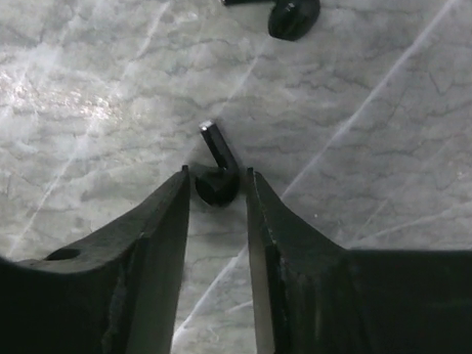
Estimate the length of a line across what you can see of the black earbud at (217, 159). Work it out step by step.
Actual size ≈ 2.9 cm
Endpoints: (217, 127), (217, 205)
Size in pixels = 205 − 127 = 78 px
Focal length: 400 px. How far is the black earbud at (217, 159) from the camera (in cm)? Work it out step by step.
Depth = focal length × actual size / size in pixels = 400 × 2.9 / 78 = 14.9 cm
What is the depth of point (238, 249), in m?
0.162
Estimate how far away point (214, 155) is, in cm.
14.7
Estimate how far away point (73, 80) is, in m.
0.140
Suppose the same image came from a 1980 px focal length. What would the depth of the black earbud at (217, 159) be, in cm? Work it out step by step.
Depth = focal length × actual size / size in pixels = 1980 × 2.9 / 78 = 73.6 cm
